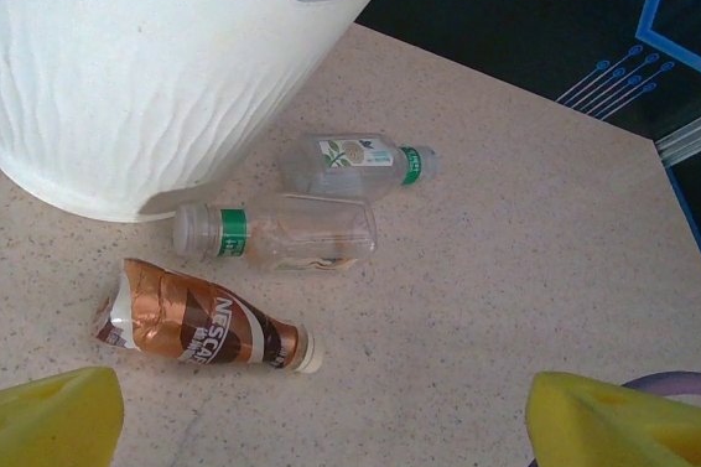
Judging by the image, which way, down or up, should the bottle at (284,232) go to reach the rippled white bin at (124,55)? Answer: up
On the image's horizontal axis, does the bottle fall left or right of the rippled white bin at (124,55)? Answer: right
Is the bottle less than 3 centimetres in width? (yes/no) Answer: no
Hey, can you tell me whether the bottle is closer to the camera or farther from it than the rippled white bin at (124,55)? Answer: farther
